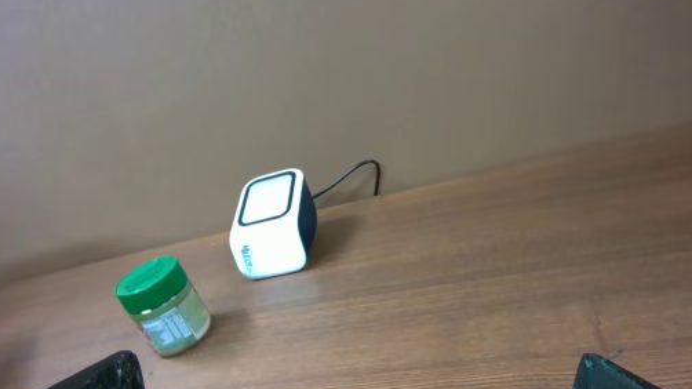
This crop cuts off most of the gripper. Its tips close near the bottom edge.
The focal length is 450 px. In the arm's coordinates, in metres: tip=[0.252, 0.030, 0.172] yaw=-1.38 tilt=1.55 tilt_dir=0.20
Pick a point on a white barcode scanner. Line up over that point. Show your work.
White barcode scanner: at (275, 218)
Going straight down, the gripper lands: below the image
Offset right in the image ≈ -0.144 m
Offset up in the image ≈ 0.393 m
Image right, in the arm's axes = (cos(yaw), sin(yaw)) = (cos(-1.38), sin(-1.38)) = (0.190, -0.982)
Image up, in the arm's axes = (-sin(yaw), cos(yaw)) = (0.982, 0.190)
Move = offset right * image right + offset up * image up = -0.144 * (0.190, -0.982) + 0.393 * (0.982, 0.190) = (0.359, 0.216) m
Goal = tip + move = (0.252, 0.030) + (0.359, 0.216) = (0.611, 0.246) m
Length of the move = sqrt(0.359^2 + 0.216^2) = 0.419 m
Lined up to begin with (within 0.02 m)? 0.419 >= 0.02, so no
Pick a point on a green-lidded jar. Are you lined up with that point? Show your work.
Green-lidded jar: at (159, 298)
Going straight down, the gripper lands: below the image
Offset right in the image ≈ -0.241 m
Offset up in the image ≈ 0.277 m
Image right, in the arm's axes = (cos(yaw), sin(yaw)) = (cos(-1.38), sin(-1.38)) = (0.190, -0.982)
Image up, in the arm's axes = (-sin(yaw), cos(yaw)) = (0.982, 0.190)
Move = offset right * image right + offset up * image up = -0.241 * (0.190, -0.982) + 0.277 * (0.982, 0.190) = (0.226, 0.289) m
Goal = tip + move = (0.252, 0.030) + (0.226, 0.289) = (0.478, 0.319) m
Length of the move = sqrt(0.226^2 + 0.289^2) = 0.367 m
Lined up (within 0.02 m)? 0.367 >= 0.02, so no
